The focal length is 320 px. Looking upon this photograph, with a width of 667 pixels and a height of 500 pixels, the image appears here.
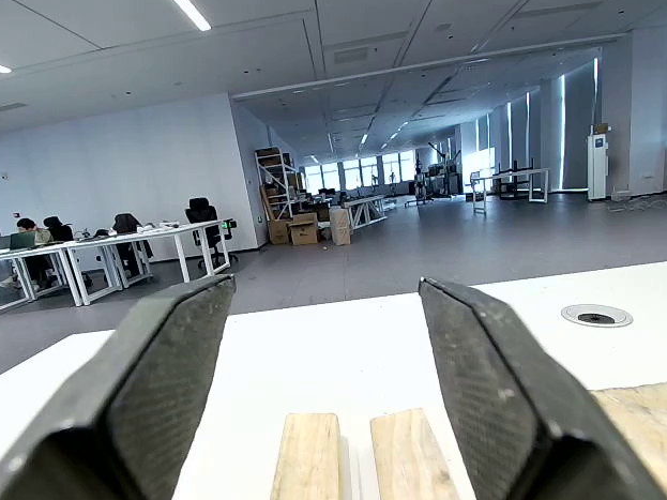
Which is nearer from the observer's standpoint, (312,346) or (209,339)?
(209,339)

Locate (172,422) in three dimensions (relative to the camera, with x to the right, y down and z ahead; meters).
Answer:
(-0.031, 0.033, 0.060)

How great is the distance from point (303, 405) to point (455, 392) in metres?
0.212

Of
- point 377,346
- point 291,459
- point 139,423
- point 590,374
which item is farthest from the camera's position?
point 377,346

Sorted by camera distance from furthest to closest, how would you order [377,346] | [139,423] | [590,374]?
[377,346], [590,374], [139,423]

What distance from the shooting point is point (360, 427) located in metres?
0.222

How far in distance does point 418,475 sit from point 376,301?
0.307 metres

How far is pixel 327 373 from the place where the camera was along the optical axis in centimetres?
29.7

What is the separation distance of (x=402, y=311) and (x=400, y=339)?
7.7 centimetres

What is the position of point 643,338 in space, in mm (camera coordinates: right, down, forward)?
(274, 79, 280)

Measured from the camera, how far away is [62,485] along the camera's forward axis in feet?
0.136

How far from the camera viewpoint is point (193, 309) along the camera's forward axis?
2.77 inches

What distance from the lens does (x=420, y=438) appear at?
0.178 m

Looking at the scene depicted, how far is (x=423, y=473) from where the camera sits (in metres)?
0.155

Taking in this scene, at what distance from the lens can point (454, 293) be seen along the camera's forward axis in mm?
74

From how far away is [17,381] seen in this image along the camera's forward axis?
1.199 ft

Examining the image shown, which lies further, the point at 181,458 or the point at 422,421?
the point at 422,421

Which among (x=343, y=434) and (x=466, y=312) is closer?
(x=466, y=312)

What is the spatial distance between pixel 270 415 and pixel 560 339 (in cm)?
27.1

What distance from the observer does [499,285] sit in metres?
0.455

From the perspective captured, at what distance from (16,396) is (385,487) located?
1.337 ft

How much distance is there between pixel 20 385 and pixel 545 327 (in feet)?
1.887

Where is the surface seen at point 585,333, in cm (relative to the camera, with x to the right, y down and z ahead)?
(23.9, 8.0, 30.4)
